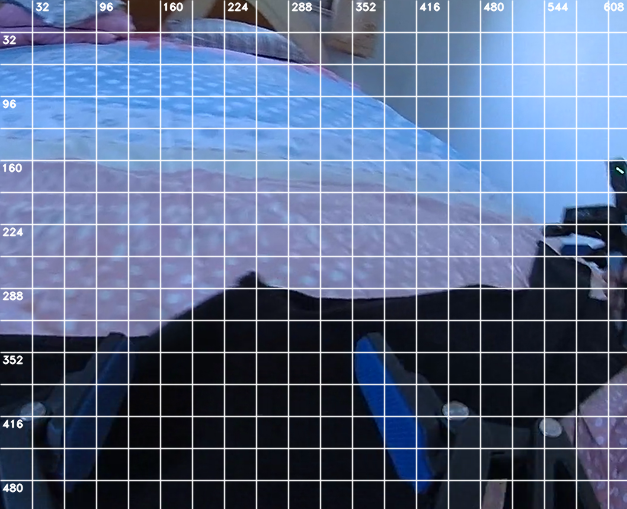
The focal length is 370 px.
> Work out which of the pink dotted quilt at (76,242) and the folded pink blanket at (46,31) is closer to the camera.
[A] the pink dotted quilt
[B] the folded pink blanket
[A]
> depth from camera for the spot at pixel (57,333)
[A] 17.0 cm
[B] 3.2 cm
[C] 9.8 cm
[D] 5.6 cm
[A]
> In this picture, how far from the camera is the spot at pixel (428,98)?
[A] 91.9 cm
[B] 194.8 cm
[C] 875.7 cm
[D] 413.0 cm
[B]
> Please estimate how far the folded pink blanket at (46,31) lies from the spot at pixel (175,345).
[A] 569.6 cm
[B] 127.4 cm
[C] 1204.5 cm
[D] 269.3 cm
[B]
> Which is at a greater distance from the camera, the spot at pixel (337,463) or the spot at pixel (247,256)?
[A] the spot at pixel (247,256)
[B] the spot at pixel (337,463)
[A]
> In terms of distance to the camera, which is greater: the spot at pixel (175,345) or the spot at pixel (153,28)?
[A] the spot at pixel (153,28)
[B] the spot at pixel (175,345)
[A]
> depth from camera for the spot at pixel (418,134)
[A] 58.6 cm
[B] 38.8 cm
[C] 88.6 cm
[C]
